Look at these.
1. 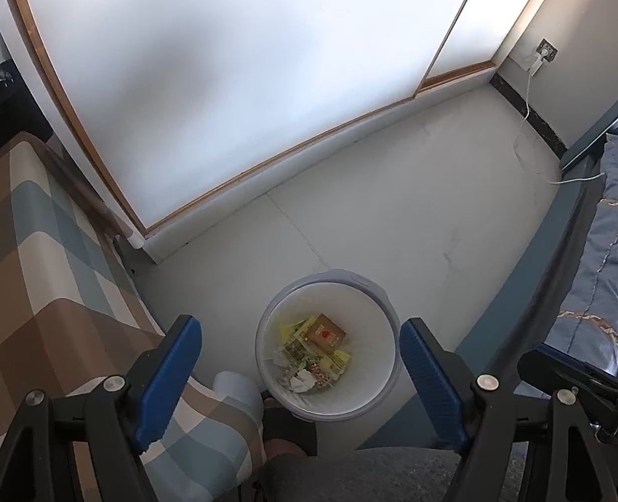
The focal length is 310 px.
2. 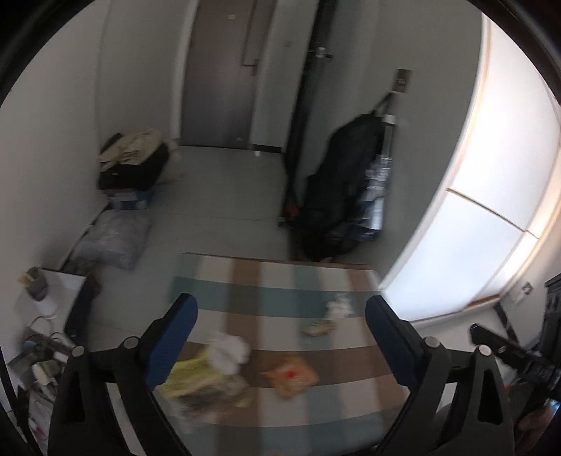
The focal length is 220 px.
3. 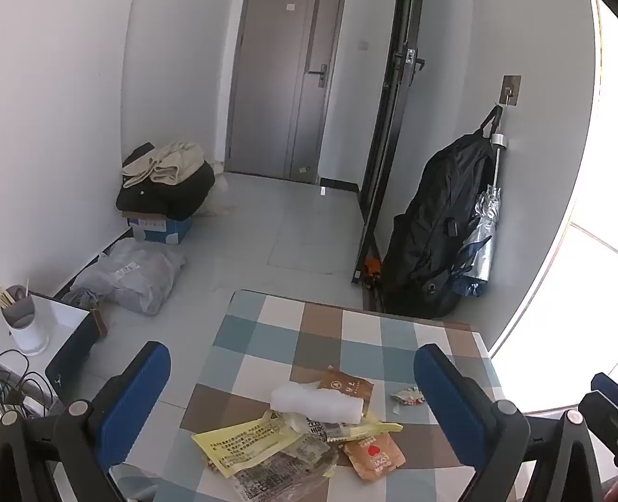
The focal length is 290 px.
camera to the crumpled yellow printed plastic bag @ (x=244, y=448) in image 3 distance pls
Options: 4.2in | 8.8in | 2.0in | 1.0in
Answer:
8.8in
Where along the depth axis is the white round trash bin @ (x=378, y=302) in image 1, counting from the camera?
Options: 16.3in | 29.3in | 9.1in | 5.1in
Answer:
16.3in
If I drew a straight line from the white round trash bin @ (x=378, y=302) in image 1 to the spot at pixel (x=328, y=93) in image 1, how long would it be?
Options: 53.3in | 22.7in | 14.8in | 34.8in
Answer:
14.8in
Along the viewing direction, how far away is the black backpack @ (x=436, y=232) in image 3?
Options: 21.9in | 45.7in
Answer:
21.9in
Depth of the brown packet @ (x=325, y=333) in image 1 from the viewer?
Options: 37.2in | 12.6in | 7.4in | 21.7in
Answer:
21.7in
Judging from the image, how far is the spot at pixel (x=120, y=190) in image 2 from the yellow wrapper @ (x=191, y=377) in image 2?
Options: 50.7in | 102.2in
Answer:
50.7in
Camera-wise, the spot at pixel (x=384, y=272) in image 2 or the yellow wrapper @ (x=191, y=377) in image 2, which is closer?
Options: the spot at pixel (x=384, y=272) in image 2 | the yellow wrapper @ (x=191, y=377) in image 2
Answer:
the yellow wrapper @ (x=191, y=377) in image 2
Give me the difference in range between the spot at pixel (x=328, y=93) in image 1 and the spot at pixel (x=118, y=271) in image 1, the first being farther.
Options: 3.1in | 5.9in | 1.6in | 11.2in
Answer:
5.9in
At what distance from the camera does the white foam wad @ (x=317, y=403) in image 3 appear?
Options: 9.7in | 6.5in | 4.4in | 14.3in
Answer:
9.7in
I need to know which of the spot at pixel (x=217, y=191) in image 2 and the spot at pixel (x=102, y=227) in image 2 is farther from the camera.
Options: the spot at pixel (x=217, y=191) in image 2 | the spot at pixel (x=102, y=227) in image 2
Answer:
the spot at pixel (x=217, y=191) in image 2
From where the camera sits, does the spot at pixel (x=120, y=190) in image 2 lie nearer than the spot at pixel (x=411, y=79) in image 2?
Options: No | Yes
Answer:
No
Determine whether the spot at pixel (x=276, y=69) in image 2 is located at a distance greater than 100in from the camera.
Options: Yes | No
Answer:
No
